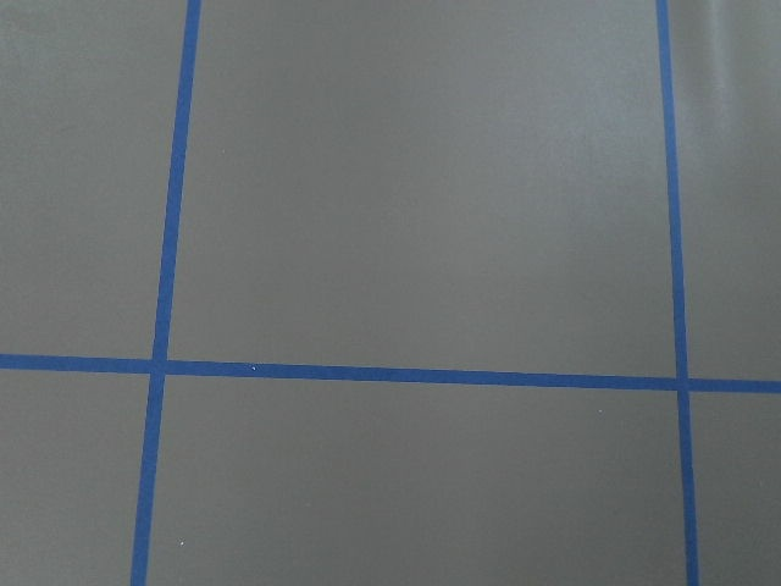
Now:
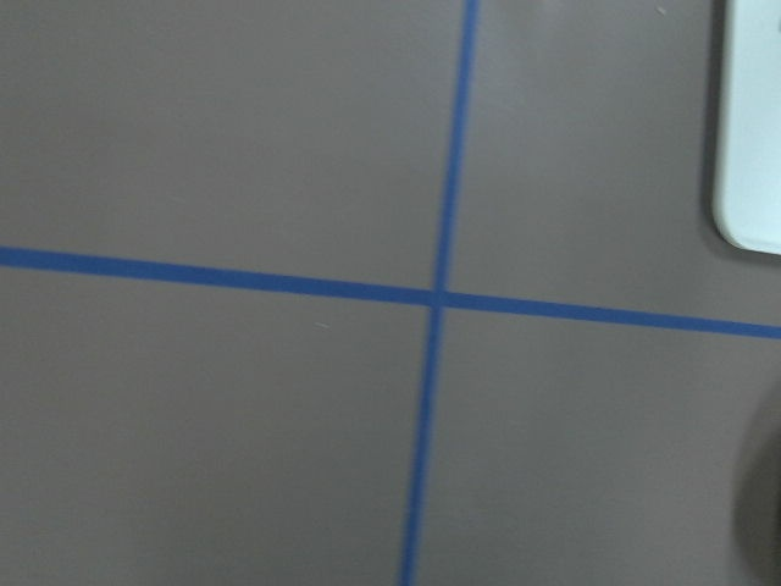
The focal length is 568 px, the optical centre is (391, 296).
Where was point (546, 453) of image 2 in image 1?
out of view
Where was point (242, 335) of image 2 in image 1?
[544, 424]
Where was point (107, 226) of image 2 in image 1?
[449, 353]
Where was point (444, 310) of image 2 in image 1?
[689, 393]
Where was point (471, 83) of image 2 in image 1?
[683, 216]
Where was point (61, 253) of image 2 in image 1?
[423, 375]
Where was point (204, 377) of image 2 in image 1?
[522, 458]
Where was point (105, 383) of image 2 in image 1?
[458, 465]
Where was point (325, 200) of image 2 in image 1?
[589, 318]
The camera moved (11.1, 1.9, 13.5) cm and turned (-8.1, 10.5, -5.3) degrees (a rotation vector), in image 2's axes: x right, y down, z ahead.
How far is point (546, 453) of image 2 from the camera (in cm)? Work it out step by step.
Match in image 1: out of view, so can't triangulate
Estimated depth ≈ 38.4 cm
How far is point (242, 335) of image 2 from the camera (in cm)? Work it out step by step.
Match in image 1: (544, 424)
Lens distortion: small
Without the rotation = (544, 424) rotated by (8.1, -10.5, 5.3) degrees = (426, 347)
Disparity in x = 426 - 242 = 184 px
Pixels from centre = 426 - 391 = 35 px
Depth = (focal length × move right - pixels from centre × move ahead) / disparity = (568 × 11.1 - 35 × 13.5) / 184 = (6304.8 - 472.5) / 184 = 5832.3 / 184 = 31.7 cm
